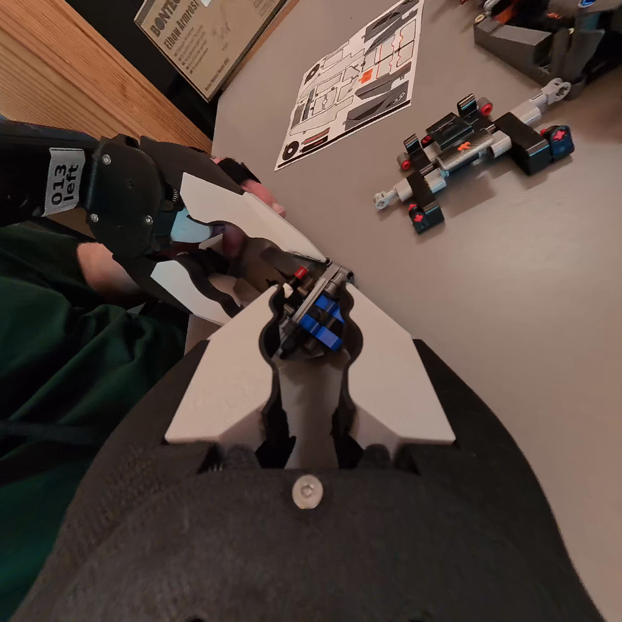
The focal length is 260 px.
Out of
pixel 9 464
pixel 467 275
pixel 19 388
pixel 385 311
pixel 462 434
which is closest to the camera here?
pixel 462 434

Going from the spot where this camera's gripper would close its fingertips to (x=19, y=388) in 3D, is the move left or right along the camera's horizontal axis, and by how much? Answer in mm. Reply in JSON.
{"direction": "left", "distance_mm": 235}

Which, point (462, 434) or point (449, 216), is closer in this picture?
point (462, 434)

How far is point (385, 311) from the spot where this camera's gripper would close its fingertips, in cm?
4.7

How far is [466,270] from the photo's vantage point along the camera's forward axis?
0.136 metres

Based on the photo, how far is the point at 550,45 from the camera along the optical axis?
0.453 ft

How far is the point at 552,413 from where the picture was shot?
10.0 centimetres

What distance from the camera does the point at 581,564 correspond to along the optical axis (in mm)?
84

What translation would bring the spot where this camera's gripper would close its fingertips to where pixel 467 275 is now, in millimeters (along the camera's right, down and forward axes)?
(80, -3, -18)

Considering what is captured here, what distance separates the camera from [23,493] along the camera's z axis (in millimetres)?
179

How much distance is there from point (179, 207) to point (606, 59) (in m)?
0.240

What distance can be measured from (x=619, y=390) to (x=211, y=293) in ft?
0.690

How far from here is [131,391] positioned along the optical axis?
249mm

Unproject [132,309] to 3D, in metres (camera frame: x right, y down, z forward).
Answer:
(-0.280, -0.002, 0.409)

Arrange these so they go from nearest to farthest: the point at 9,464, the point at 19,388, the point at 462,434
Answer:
the point at 462,434, the point at 9,464, the point at 19,388

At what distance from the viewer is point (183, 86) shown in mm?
758

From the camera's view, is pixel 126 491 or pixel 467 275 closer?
pixel 126 491

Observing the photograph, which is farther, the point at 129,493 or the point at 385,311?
the point at 385,311

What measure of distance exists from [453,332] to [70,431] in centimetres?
28.3

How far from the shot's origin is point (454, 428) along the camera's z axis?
6.5cm

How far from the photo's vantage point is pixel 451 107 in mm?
178

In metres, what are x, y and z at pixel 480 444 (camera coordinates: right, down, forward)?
(0.040, 0.031, 0.061)

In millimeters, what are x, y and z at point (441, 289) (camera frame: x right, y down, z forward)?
(70, -12, 141)

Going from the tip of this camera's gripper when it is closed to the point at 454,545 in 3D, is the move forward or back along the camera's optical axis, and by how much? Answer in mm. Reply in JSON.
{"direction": "back", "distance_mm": 109}

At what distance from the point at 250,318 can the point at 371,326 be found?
0.047 m

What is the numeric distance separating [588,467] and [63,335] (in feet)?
1.173

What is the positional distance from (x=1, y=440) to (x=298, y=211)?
0.286 m
